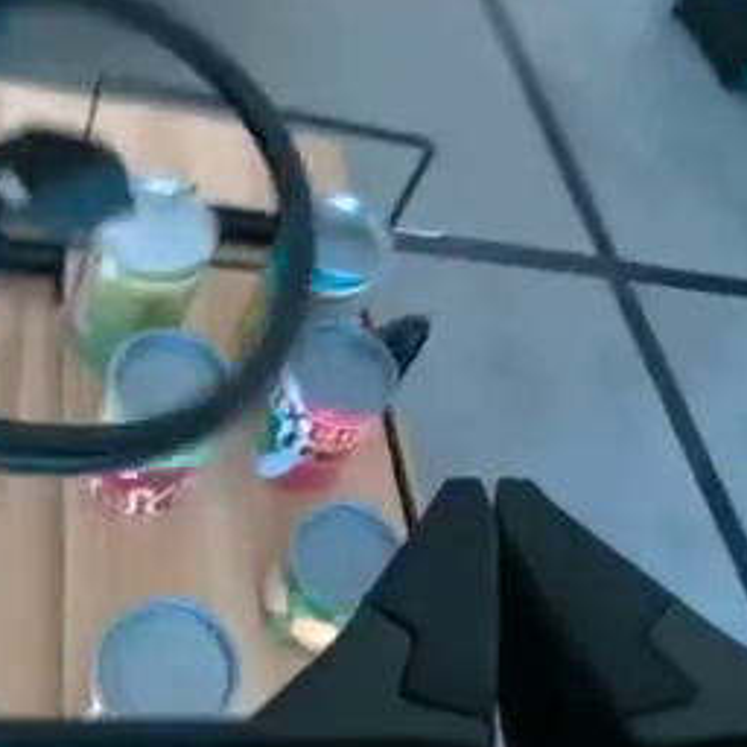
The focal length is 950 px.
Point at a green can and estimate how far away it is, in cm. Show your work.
Location: (345, 544)
Edges: (278, 637), (369, 508)
Apparent size = sqrt((369 - 278)**2 + (637 - 508)**2) = 158 px
Actual size ~ 8.2 cm
Depth = focal length * actual size / apparent size = 950 * 8.2 / 158 = 49.3 cm
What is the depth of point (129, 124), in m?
0.757
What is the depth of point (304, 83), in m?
2.501
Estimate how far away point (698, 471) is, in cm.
213.9
